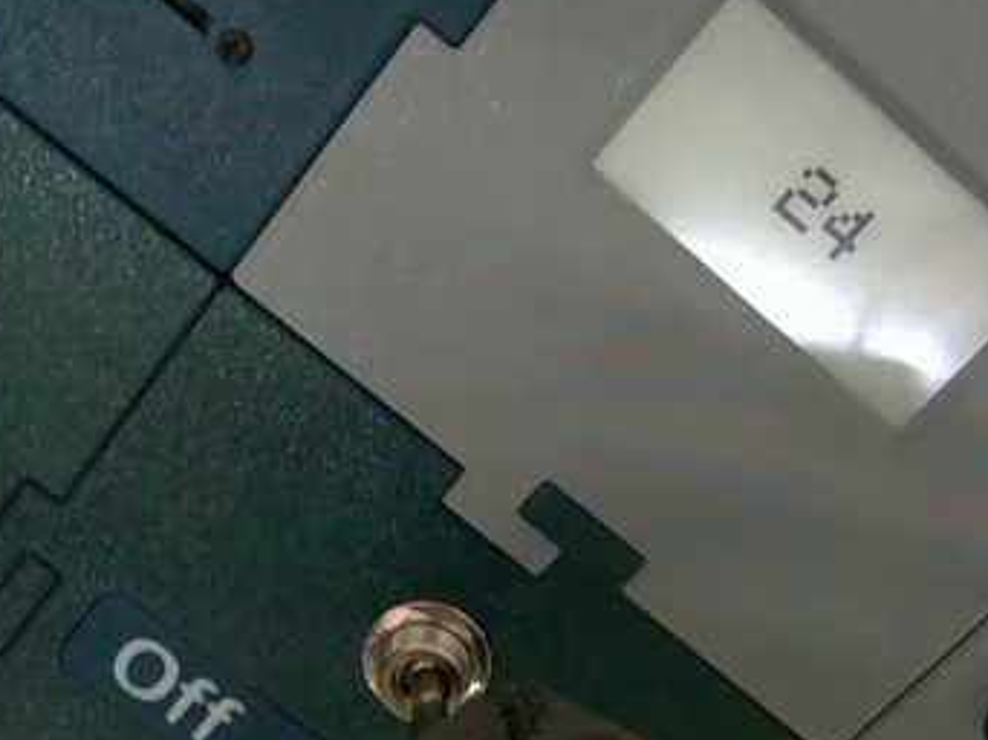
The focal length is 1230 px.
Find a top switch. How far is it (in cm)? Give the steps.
Position in the image: (426, 651)
Edges: (366, 679), (486, 639)
Size in the image = sqrt((486 - 366)^2 + (679 - 639)^2) = 126 px
True size ≈ 1.7 cm
Distance from the camera = focal length * true size / size in the image = 1230 * 1.7 / 126 = 16.6 cm
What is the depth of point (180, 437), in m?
0.157
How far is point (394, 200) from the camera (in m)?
0.145
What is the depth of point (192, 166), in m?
0.145
